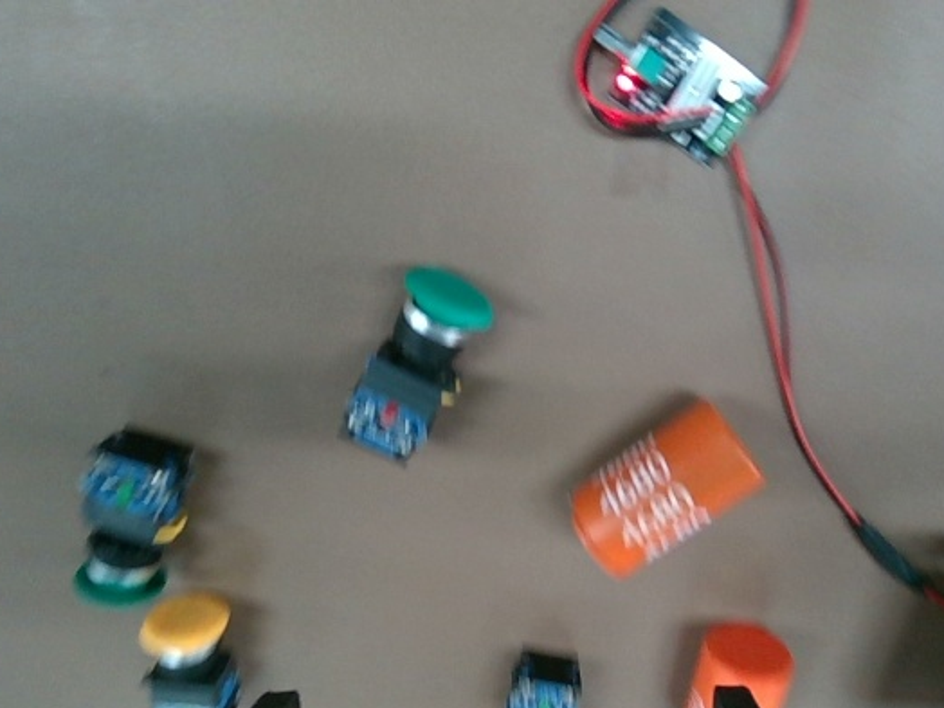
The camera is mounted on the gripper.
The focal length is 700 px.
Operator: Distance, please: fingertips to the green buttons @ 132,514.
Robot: Distance is 23.4 centimeters.
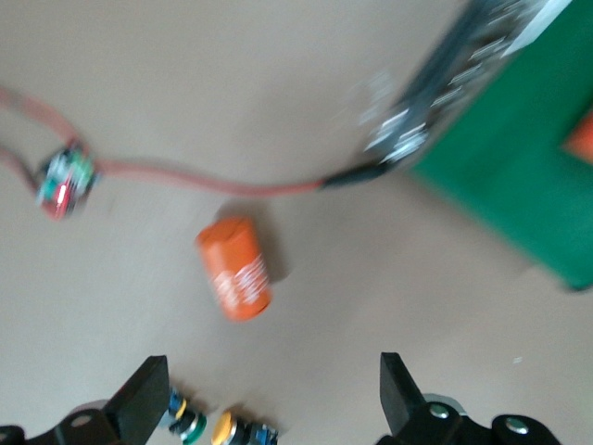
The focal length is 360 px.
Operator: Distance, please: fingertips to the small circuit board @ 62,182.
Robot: Distance is 25.3 centimeters.
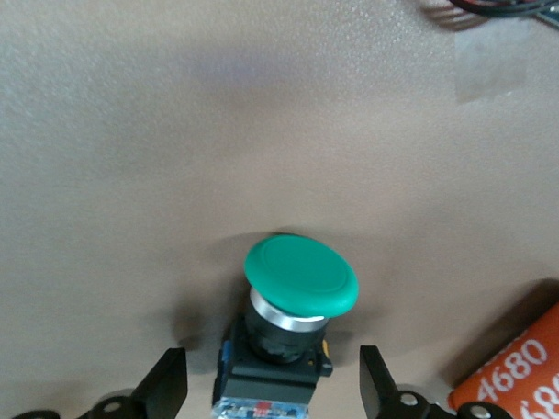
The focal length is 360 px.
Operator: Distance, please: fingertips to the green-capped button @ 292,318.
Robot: Distance is 6.2 centimeters.
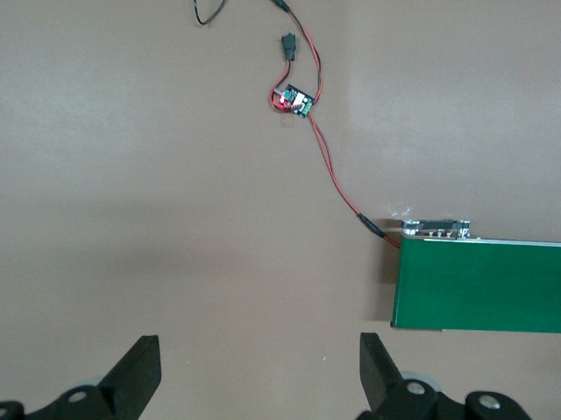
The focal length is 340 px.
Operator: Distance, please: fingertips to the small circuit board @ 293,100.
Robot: Distance is 45.0 centimeters.
